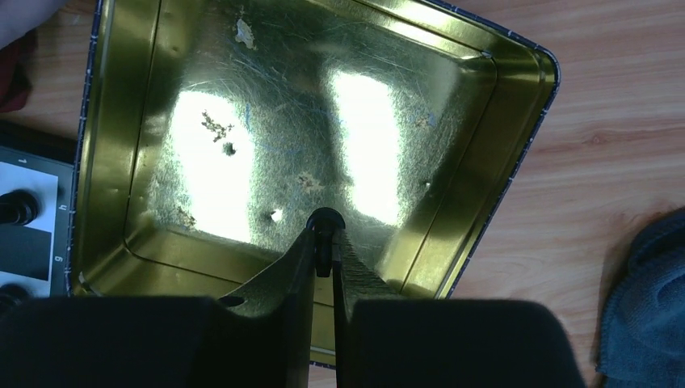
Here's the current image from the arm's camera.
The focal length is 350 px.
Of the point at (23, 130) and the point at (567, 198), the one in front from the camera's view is the point at (23, 130).
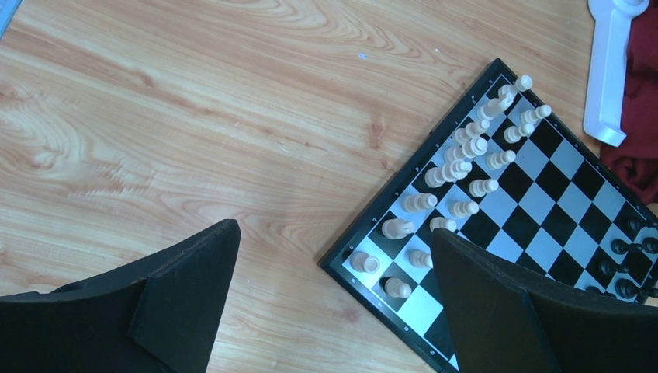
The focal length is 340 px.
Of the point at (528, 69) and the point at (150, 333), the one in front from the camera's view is the point at (150, 333).
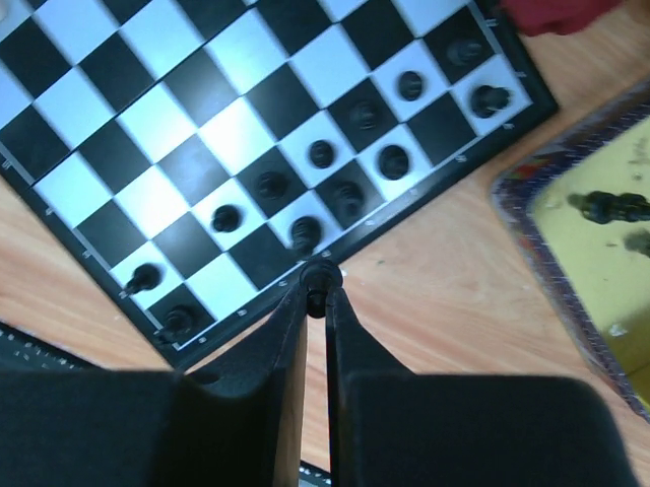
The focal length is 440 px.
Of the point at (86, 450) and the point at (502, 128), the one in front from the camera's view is the point at (86, 450).
